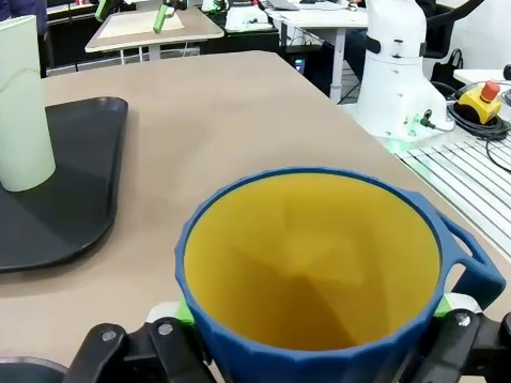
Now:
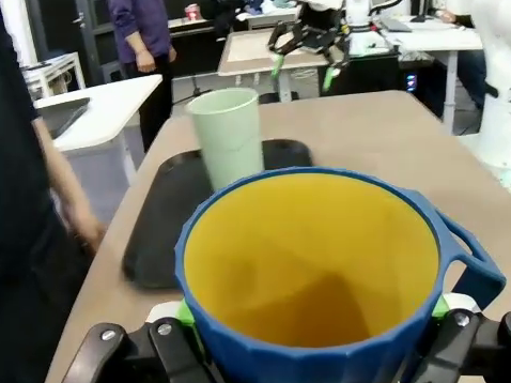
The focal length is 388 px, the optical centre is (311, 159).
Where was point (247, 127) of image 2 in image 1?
[13, 59]
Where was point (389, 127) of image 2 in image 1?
[239, 84]
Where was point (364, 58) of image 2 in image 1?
[243, 33]
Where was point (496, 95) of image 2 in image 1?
[378, 50]
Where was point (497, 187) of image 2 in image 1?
[371, 147]
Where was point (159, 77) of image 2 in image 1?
hidden
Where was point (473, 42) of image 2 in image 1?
[363, 19]
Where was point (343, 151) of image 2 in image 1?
[173, 108]
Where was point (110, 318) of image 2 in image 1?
out of view
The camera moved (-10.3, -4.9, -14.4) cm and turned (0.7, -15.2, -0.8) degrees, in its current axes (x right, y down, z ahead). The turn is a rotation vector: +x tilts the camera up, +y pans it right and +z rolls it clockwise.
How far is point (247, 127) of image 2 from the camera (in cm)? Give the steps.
Same point in image 1: (13, 59)
Lens distortion: too large to triangulate
Depth: about 45.9 cm
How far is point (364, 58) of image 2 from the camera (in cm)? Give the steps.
Same point in image 1: (243, 33)
Lens distortion: too large to triangulate
Depth: about 178.1 cm
